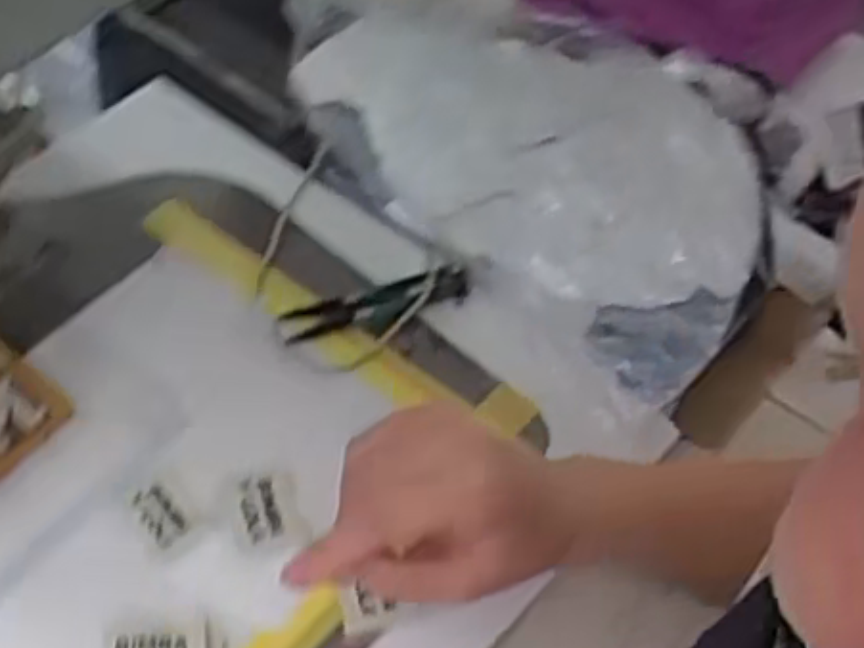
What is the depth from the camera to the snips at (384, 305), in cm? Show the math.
Edges: (282, 337), (469, 284)
True size across the view ≈ 10.4 cm
Size in the image = sqrt((469 - 282)^2 + (337 - 284)^2) = 194 px
Focal length ≈ 1110 px
Depth = focal length * true size / size in the image = 1110 * 10.4 / 194 = 59.5 cm
